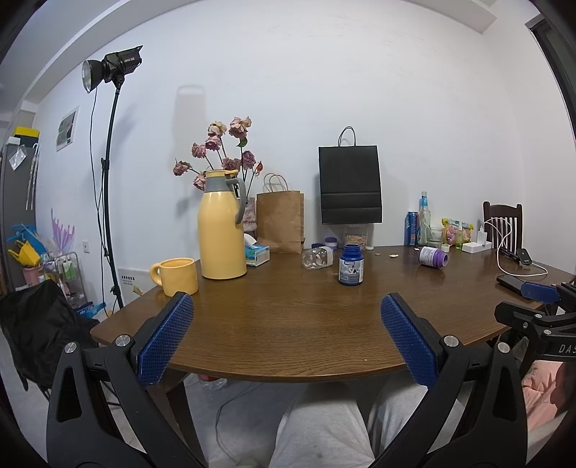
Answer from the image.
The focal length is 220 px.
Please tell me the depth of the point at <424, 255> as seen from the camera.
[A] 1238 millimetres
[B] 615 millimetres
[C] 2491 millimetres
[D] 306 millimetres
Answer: [B] 615 millimetres
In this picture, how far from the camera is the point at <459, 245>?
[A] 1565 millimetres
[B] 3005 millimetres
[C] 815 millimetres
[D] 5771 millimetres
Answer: [C] 815 millimetres
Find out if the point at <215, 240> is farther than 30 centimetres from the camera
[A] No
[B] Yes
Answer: [B] Yes
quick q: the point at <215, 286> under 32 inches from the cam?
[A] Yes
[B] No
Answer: [A] Yes
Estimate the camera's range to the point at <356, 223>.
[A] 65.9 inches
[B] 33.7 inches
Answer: [B] 33.7 inches
